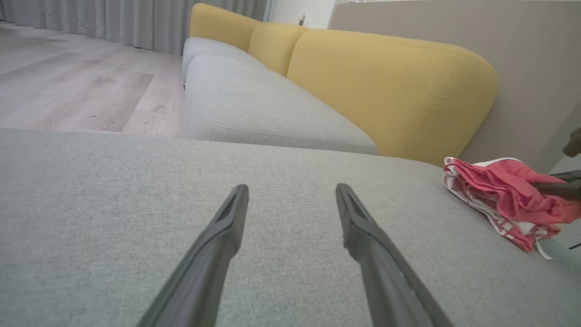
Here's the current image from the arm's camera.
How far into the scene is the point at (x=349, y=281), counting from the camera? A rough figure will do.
approximately 17 cm
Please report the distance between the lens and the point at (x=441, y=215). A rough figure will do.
approximately 30 cm
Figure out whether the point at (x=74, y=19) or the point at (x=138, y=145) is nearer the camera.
the point at (x=138, y=145)
